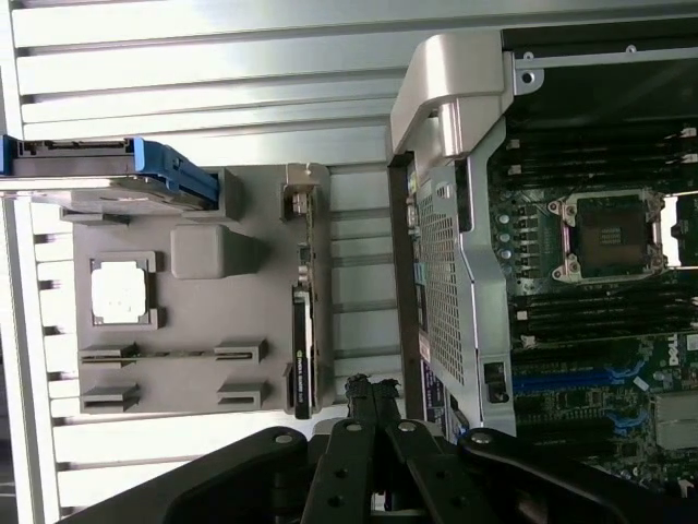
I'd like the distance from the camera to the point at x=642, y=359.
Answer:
Looks like 357 mm.
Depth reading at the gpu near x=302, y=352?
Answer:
Somewhere near 289 mm.
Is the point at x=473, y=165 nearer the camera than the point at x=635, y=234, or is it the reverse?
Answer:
the point at x=473, y=165
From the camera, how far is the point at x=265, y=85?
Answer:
Approximately 365 mm.
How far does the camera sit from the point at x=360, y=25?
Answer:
Close to 364 mm.
